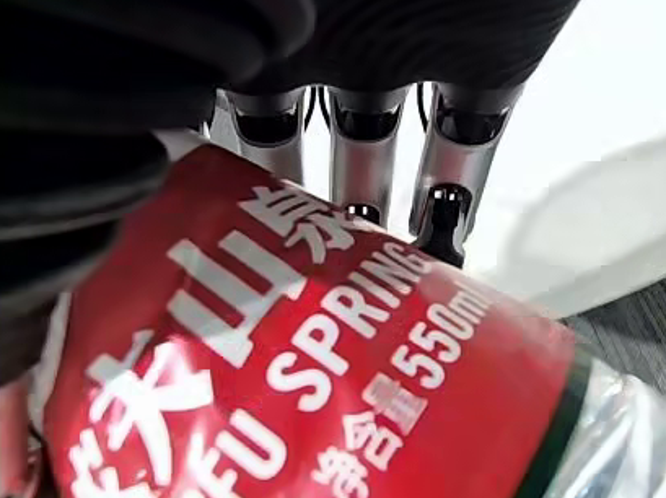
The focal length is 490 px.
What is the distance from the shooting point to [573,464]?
0.065 metres

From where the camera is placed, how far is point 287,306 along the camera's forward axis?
7.4cm

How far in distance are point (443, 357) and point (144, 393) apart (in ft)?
0.142

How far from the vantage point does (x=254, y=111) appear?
12.6cm

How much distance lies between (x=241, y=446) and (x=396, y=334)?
27mm

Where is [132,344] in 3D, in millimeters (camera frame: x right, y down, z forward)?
(-30, 14, 72)

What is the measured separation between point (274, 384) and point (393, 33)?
2.06 inches

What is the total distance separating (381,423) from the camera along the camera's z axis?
6.6cm

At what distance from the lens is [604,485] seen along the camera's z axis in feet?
0.211

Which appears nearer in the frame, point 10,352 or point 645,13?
point 10,352

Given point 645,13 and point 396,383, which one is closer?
point 396,383

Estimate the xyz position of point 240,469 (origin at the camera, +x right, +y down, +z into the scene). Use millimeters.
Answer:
(-12, 29, 63)

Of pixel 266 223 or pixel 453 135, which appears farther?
pixel 453 135

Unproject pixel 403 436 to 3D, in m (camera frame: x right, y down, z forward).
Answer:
(0.009, 0.025, 0.065)

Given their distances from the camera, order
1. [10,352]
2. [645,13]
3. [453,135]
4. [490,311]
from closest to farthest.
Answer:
[10,352] → [490,311] → [453,135] → [645,13]

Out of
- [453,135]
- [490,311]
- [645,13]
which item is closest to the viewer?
[490,311]

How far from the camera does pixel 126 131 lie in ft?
0.168

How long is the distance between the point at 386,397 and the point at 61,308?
0.048 m

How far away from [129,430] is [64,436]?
0.44 inches

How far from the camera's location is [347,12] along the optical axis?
0.211ft

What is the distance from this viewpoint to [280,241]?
0.080 meters

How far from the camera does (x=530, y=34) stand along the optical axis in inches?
2.90
